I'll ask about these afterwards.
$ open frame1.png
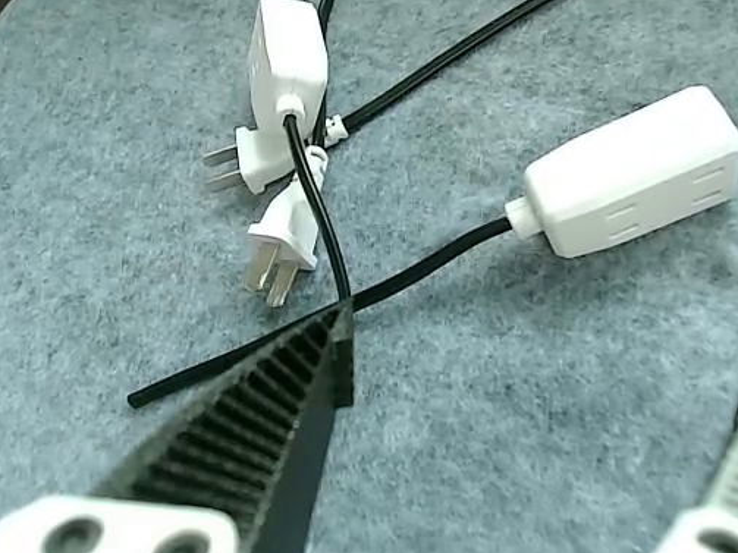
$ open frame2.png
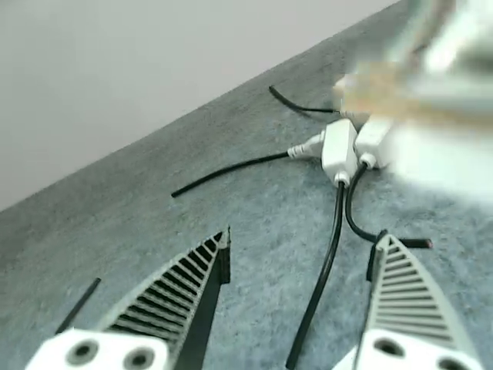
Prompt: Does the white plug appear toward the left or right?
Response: right

